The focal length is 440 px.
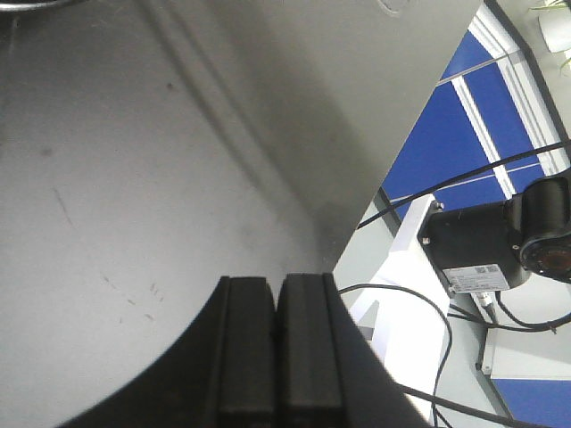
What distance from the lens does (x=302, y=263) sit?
345mm

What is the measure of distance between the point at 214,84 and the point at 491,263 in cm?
33.6

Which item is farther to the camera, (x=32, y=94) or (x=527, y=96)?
(x=527, y=96)

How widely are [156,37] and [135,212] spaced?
0.13 m

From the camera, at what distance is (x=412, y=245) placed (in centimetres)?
48.3

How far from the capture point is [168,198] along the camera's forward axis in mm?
275

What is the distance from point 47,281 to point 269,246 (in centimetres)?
15.3

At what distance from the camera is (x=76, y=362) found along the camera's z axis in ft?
0.70

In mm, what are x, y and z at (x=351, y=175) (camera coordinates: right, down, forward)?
(75, -19, 427)

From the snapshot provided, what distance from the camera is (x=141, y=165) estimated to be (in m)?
0.27

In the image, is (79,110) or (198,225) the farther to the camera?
(198,225)

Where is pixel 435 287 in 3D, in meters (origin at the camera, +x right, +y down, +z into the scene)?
(0.182, 0.105, 0.501)

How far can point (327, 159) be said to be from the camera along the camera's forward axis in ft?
1.33

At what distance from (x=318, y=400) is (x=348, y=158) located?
1.224 feet

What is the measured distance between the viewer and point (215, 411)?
0.07 metres

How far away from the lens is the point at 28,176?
0.22m

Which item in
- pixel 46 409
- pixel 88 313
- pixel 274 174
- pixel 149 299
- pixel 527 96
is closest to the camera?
pixel 46 409

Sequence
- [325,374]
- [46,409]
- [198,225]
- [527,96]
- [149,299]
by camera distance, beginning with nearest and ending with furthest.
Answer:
1. [325,374]
2. [46,409]
3. [149,299]
4. [198,225]
5. [527,96]

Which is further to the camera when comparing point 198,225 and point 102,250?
point 198,225

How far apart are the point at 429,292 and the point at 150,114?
1.193 ft

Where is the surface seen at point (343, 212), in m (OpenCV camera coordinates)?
(0.063, 0.016, 0.402)

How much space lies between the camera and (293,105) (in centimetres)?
39.1

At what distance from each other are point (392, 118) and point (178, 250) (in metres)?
0.34
